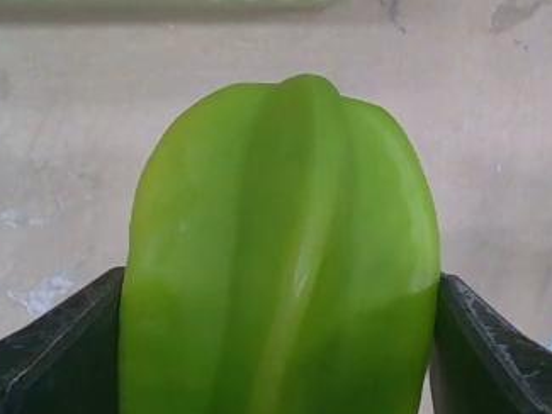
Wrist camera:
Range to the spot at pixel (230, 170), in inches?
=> In camera coordinates, the spot at pixel (230, 170) has a depth of 4.9 inches.
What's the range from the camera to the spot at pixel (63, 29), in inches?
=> Measured from the camera, the spot at pixel (63, 29) is 11.4 inches away.
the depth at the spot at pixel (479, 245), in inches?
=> From the look of it, the spot at pixel (479, 245) is 13.7 inches from the camera.
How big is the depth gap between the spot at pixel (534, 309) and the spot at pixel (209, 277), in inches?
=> The depth of the spot at pixel (534, 309) minus the depth of the spot at pixel (209, 277) comes out to 9.4 inches.
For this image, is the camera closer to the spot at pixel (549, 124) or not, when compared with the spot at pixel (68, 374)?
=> No
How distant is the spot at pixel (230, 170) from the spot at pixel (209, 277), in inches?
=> The vector from the spot at pixel (209, 277) to the spot at pixel (230, 170) has a length of 0.7 inches.
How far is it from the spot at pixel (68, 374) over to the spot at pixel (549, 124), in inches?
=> The distance from the spot at pixel (68, 374) to the spot at pixel (549, 124) is 12.3 inches.
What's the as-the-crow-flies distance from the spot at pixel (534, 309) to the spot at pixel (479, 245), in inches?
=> A string stretched from the spot at pixel (534, 309) to the spot at pixel (479, 245) would measure 1.8 inches.
